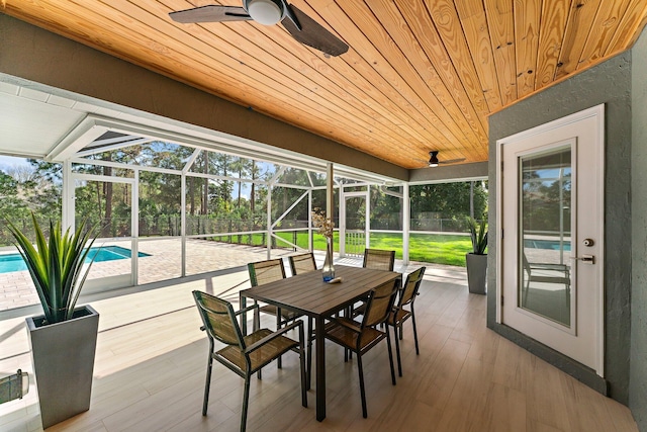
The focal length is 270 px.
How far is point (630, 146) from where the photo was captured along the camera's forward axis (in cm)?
189

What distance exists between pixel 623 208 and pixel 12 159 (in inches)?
280

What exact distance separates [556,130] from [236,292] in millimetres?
4599

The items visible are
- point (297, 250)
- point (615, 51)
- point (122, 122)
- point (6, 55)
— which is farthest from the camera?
point (297, 250)

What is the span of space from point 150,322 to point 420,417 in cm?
316

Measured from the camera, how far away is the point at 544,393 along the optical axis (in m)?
2.05

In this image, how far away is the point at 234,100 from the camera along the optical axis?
2678mm

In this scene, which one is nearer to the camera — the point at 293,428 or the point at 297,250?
the point at 293,428

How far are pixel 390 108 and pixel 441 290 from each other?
3.38 meters

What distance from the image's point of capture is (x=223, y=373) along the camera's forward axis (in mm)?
2293

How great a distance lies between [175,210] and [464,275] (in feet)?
20.4

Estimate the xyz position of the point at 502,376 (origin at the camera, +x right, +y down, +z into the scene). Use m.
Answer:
(1.50, 1.34, 2.25)

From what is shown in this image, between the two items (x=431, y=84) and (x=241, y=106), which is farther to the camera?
(x=241, y=106)

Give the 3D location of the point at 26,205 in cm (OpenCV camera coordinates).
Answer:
(-440, -15, 400)

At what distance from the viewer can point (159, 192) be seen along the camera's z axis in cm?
525

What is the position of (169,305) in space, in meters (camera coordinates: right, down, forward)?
(-2.25, 1.30, 3.94)

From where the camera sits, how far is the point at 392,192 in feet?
24.5

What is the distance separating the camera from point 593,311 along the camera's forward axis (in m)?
2.12

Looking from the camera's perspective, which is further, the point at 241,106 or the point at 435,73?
the point at 241,106

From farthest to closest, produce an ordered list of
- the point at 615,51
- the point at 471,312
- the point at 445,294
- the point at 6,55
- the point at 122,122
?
the point at 445,294
the point at 471,312
the point at 122,122
the point at 615,51
the point at 6,55

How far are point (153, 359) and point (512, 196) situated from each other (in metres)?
3.95

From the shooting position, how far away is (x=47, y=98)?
197cm

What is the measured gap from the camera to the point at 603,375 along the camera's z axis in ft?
6.66
